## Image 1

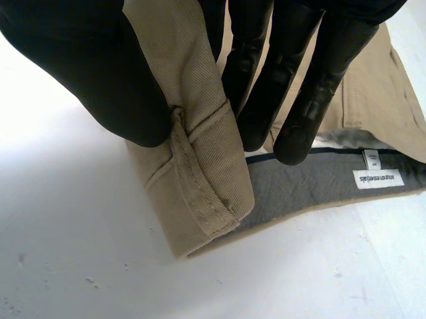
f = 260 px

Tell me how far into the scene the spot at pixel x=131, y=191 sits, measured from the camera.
Approx. 147 mm.
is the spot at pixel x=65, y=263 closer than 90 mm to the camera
No.
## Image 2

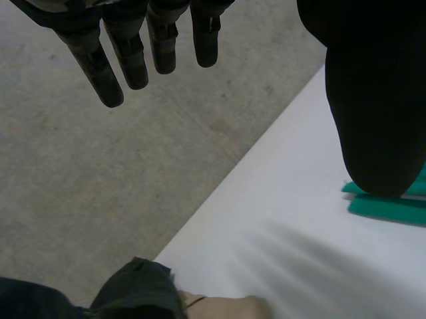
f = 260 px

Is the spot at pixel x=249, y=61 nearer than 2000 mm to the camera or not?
Yes.
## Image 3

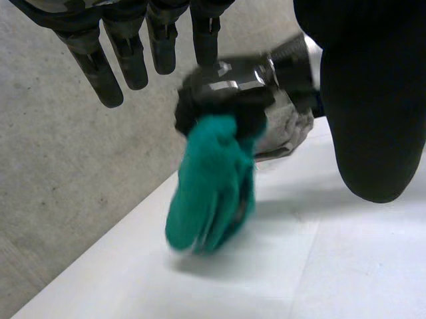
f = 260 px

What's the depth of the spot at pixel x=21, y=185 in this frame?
Approx. 559 mm.
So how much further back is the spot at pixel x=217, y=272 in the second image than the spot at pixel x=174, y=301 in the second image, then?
Approx. 99 mm.
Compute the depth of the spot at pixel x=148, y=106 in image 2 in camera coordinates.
Approx. 641 mm.
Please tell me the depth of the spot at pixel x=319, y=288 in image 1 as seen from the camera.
Approx. 176 mm.
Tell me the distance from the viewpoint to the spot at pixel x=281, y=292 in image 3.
Approx. 292 mm.
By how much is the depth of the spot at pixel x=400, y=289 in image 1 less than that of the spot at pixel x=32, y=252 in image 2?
365 mm.
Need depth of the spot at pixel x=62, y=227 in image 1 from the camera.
Approx. 129 mm.
